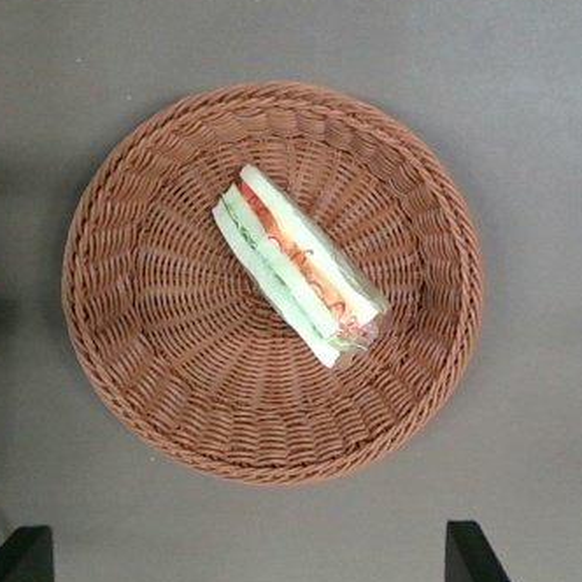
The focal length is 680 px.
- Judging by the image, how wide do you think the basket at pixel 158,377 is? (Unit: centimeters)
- 29.0 cm.
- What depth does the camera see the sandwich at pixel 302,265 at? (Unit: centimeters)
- 42.5 cm.
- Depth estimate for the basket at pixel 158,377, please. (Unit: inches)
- 20.6 in.
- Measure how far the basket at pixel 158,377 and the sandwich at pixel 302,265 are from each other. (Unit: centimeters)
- 17.5 cm.
